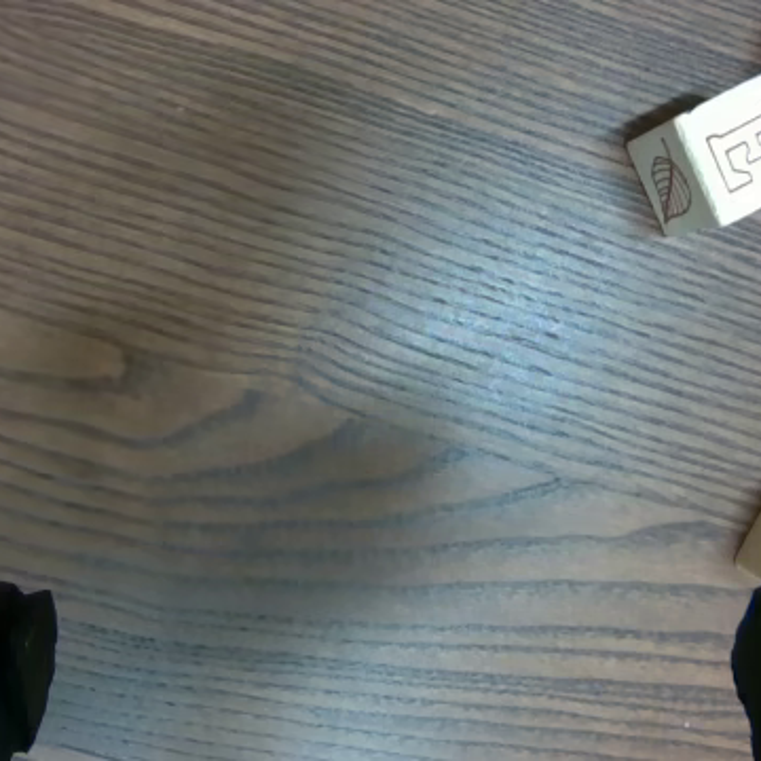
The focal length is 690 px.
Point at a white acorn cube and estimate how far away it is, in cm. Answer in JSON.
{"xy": [726, 159], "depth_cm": 17.2}
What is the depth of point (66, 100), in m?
0.189
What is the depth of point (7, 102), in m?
0.188
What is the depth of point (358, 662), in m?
0.209
